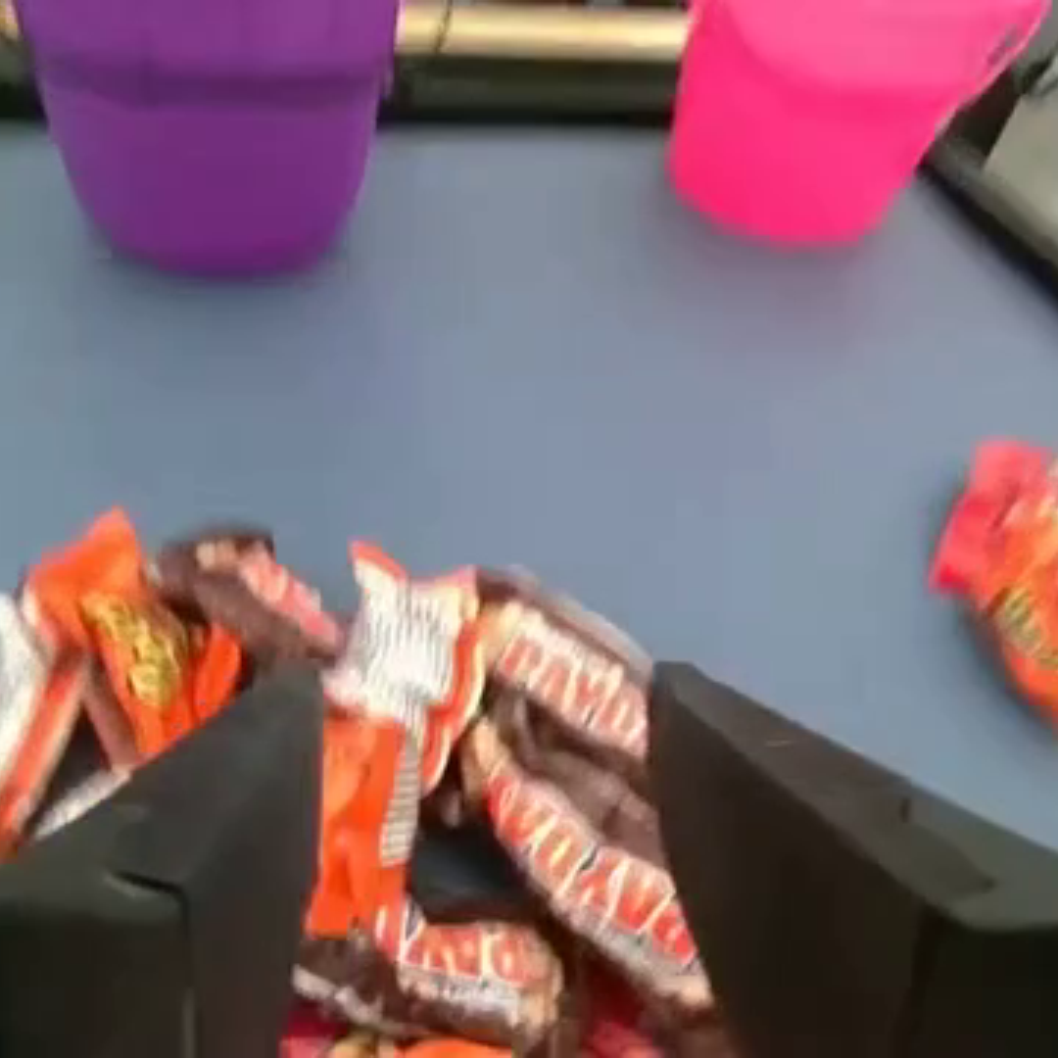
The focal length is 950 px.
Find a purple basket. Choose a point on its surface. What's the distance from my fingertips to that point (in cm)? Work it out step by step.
Where the fingertips would meet: pixel (493, 698), depth ≈ 10.9 cm
Purple basket: pixel (207, 92), depth ≈ 30.1 cm
Forward = object depth - fingertip depth = 30.1 - 10.9 = 19.2 cm
Right of the fingertips ≈ -7.2 cm
Down from the fingertips ≈ -16.0 cm
Distance = √(forward² + right² + down²) = √(19.2² + (-7.2)² + (-16.0)²) = 26.0 cm
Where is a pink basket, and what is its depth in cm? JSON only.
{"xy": [827, 83], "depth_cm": 38.4}
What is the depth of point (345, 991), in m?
0.175
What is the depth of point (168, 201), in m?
0.334
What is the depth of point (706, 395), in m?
0.356
